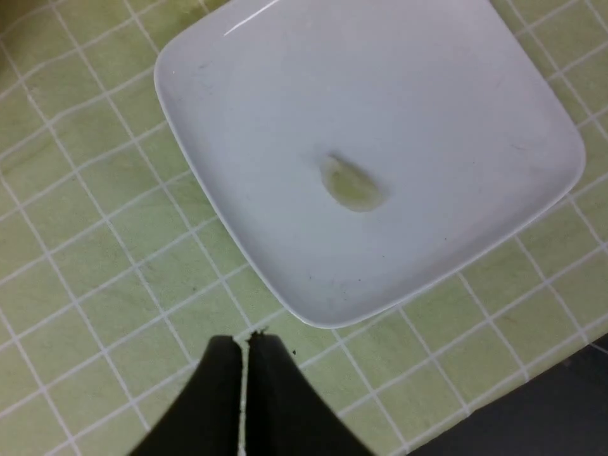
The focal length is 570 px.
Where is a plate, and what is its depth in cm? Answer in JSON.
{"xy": [394, 84], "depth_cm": 41.1}
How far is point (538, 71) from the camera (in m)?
0.412
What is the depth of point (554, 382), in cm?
39.6
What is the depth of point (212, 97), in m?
0.410
